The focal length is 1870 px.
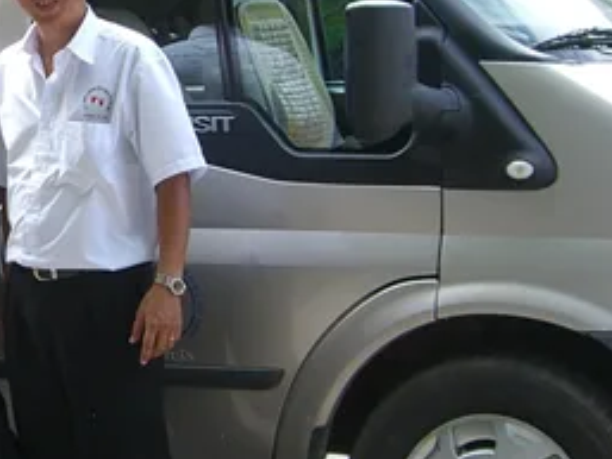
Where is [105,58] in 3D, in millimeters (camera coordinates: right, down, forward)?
(-511, -441, 4786)

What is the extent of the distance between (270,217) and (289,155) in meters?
0.18

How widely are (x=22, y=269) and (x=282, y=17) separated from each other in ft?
3.52

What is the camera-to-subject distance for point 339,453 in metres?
5.47

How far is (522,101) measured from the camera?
5.01 metres

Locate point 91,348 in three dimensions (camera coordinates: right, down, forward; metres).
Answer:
(-0.55, 0.31, 4.80)

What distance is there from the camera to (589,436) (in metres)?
5.01

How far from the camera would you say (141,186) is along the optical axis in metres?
4.85

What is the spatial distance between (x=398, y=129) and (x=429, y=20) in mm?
357

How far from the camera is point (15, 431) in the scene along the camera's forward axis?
5.05 metres

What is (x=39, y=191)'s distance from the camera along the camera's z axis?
15.7 ft

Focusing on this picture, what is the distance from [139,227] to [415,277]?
77 centimetres

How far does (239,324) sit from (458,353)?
0.60m

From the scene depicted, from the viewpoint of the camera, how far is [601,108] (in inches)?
195

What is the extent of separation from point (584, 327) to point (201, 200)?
110 centimetres

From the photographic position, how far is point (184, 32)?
212 inches

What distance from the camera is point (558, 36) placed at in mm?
5210

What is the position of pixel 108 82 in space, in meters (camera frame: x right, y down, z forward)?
(-0.50, -0.38, 4.77)
